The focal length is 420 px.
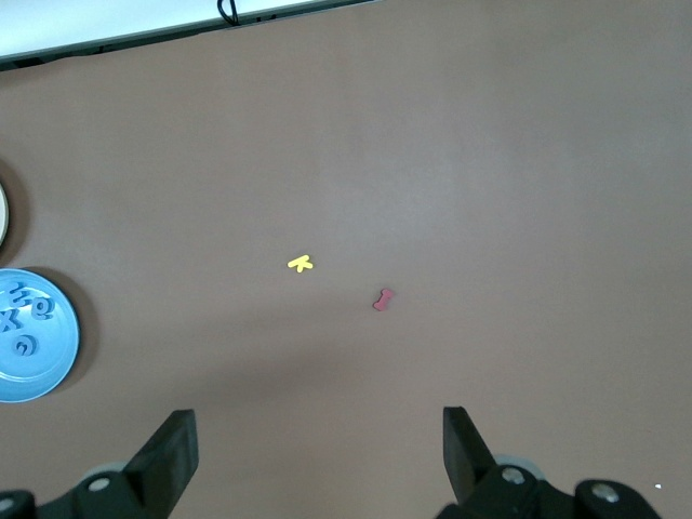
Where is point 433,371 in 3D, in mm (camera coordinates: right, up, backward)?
(128, -166, -631)

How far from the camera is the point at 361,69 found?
61.2cm

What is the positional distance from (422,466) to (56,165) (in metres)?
0.714

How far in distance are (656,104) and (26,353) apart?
1012mm

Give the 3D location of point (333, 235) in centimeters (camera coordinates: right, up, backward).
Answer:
(-2.2, 3.9, -62.3)

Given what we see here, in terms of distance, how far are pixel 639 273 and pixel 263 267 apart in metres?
0.564

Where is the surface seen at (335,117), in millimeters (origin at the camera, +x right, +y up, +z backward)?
(-19, 212, -616)

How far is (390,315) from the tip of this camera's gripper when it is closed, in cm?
47.0

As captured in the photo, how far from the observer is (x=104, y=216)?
2.042ft

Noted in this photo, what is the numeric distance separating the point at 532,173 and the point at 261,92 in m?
0.419

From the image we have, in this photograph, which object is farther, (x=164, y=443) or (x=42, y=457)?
(x=42, y=457)

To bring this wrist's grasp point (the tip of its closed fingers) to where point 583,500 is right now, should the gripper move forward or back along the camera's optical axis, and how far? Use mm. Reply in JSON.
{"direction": "back", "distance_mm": 70}

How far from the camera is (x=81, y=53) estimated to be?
615 millimetres

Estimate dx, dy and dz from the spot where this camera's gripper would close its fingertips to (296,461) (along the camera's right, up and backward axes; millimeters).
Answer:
(-68, -246, -473)

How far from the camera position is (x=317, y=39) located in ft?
2.003

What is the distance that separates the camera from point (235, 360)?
0.631m

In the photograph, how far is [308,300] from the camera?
627mm

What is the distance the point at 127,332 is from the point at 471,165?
0.575 m

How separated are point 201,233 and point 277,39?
306 millimetres

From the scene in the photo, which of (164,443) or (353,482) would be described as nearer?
(164,443)

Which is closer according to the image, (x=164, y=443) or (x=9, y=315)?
(x=164, y=443)

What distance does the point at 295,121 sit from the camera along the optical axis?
2.022ft

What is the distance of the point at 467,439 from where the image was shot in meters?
0.123

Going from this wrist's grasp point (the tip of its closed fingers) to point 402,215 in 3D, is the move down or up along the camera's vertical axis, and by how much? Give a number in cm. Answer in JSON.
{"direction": "up", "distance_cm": 12.7}

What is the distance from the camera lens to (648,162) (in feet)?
2.018
